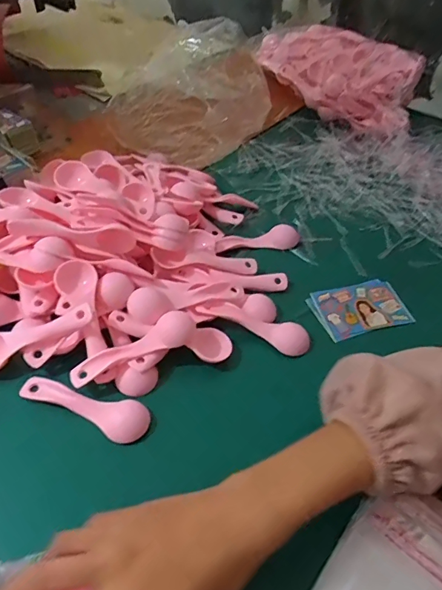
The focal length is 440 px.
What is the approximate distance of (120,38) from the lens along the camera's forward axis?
107.5 centimetres

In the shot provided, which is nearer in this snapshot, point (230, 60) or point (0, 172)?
point (0, 172)

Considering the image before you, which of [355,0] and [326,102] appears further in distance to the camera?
[355,0]

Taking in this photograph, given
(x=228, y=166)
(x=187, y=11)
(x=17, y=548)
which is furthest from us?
(x=187, y=11)

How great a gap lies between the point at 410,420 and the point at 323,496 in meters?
0.070

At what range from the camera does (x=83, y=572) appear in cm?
23.9

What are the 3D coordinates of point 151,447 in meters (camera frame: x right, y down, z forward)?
(-0.064, 0.140, 0.405)

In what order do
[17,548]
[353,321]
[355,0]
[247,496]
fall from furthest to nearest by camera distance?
[355,0], [353,321], [17,548], [247,496]

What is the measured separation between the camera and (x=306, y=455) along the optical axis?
0.271m

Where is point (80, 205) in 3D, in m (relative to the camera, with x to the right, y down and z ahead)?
(-0.144, -0.091, 0.449)

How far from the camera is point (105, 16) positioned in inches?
41.38

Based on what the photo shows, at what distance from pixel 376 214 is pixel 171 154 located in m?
0.297

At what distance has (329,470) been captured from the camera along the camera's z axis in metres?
0.264

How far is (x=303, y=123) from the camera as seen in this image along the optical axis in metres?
0.732

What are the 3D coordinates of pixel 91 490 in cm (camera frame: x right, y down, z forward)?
(-11.5, 17.4, 39.0)

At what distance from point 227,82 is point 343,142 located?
9.25 inches

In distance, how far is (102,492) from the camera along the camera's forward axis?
1.289ft

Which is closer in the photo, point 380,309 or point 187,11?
point 380,309

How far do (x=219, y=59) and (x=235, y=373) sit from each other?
22.86 inches

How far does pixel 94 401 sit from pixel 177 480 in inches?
4.42

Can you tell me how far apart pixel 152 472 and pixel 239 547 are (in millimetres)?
174

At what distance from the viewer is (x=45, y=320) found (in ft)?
1.369

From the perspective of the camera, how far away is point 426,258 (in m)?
0.509
